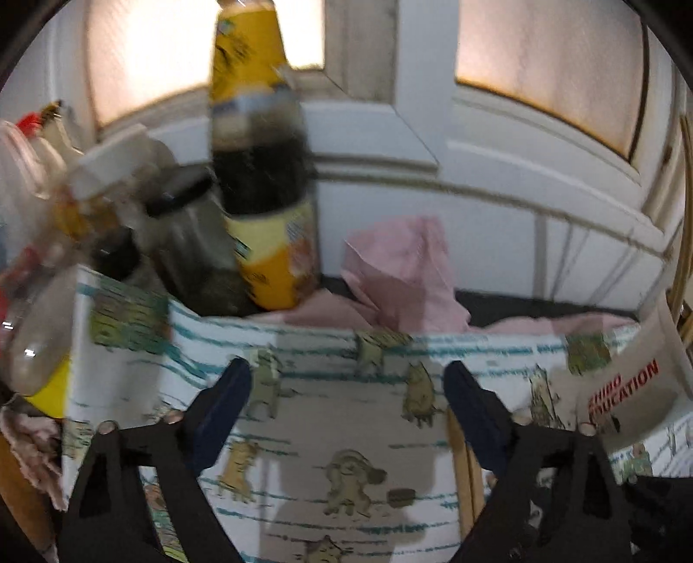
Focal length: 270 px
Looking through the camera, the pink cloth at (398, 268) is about 173 mm away.
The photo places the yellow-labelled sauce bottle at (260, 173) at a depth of 122 mm.
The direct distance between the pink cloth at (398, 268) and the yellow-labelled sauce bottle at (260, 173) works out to 104 mm.
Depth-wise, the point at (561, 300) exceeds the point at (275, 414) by 71 mm.
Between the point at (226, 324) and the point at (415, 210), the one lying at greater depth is the point at (415, 210).
